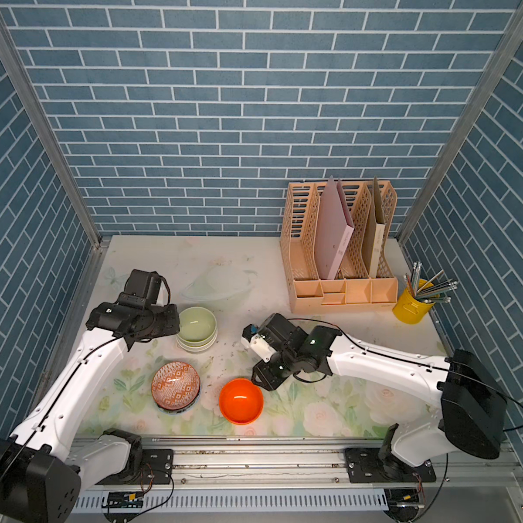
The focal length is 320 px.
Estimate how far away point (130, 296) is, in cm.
60.0
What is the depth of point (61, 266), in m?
1.040
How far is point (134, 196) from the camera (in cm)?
111.9
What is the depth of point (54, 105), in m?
0.882
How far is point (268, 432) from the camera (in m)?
0.805
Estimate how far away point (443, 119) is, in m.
0.919
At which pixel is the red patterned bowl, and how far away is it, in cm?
(175, 386), 83.7 cm
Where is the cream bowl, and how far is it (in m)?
(206, 343), 0.866 m
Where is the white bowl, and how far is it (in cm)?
(203, 350), 87.4 cm
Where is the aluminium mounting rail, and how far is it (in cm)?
(211, 461), 77.2 cm
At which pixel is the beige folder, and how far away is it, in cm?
(373, 240), 90.3 cm
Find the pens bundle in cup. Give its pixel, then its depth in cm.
(431, 291), 95.6 cm
